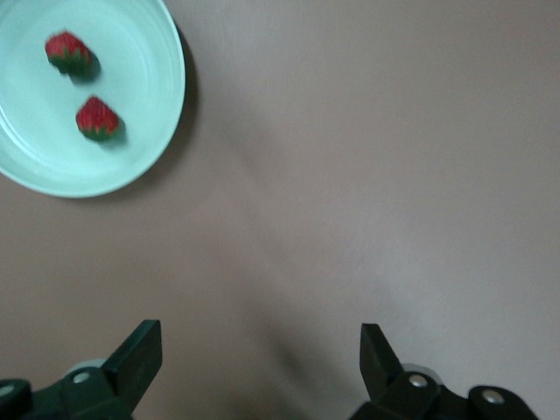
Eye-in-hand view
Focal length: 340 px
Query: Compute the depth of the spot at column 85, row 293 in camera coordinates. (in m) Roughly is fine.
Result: 0.33 meters
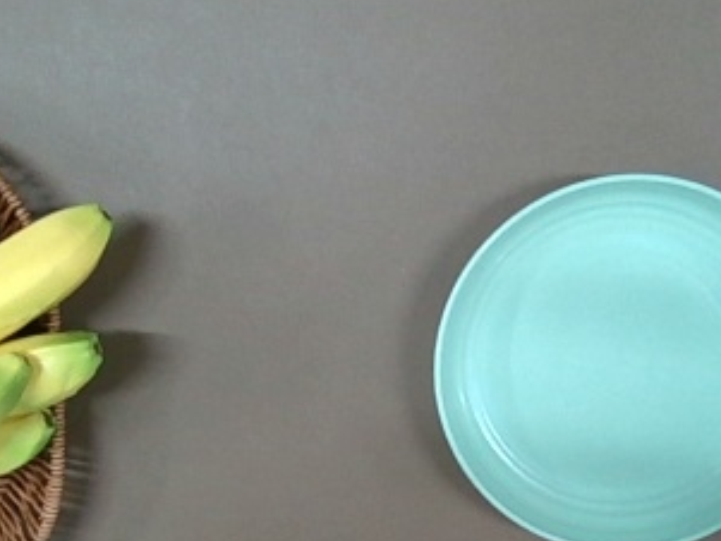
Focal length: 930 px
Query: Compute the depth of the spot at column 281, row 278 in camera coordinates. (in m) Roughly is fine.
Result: 0.50 meters
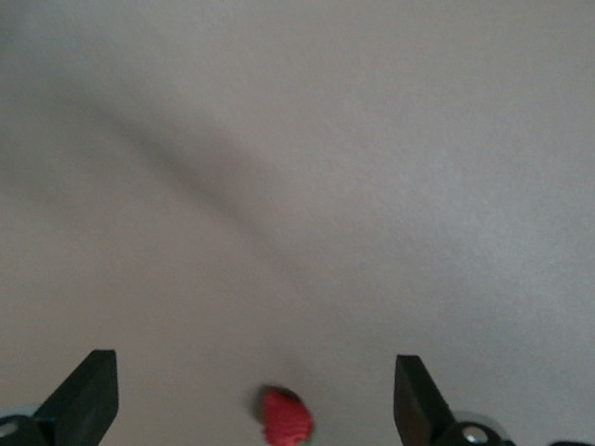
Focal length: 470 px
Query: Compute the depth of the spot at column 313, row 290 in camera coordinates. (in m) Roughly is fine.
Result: 0.28 meters
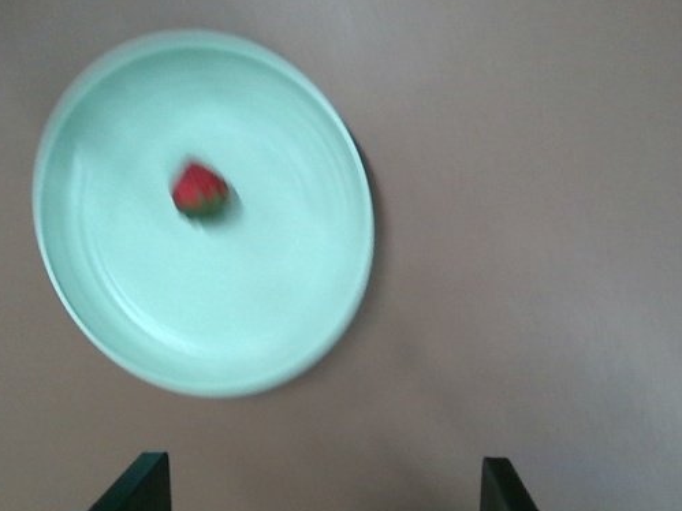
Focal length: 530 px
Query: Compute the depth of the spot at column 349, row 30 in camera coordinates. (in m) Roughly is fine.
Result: 0.30 meters
